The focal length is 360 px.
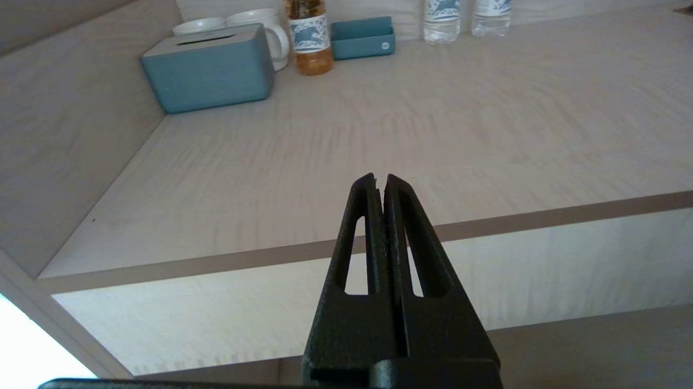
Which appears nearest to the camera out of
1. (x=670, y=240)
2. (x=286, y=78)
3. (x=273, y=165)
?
(x=670, y=240)

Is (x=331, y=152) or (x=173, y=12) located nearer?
(x=331, y=152)

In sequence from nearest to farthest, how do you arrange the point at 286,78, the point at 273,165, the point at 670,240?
1. the point at 670,240
2. the point at 273,165
3. the point at 286,78

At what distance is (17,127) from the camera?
11.24 inches

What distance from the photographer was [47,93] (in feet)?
1.046

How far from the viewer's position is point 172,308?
29.0 centimetres

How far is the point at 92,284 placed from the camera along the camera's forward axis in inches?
10.84

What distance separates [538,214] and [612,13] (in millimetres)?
639

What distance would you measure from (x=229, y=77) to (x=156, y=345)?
342 millimetres

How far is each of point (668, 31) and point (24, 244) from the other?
2.725ft

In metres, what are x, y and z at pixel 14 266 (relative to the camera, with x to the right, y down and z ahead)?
(-0.245, 0.053, 0.265)

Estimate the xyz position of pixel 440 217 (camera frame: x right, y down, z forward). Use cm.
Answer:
(7.1, 1.8, 27.5)

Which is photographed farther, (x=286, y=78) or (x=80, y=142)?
(x=286, y=78)

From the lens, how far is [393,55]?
0.618 meters

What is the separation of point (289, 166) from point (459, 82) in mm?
271

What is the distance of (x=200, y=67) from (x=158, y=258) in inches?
11.87

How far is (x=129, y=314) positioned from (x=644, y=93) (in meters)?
0.556

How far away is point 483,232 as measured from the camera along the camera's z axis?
0.264 m

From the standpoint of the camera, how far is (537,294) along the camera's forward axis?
0.303m

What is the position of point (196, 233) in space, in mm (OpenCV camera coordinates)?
(-124, 32, 298)

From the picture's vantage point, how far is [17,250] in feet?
0.879

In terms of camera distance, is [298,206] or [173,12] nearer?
[298,206]

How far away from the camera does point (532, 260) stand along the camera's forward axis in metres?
0.279
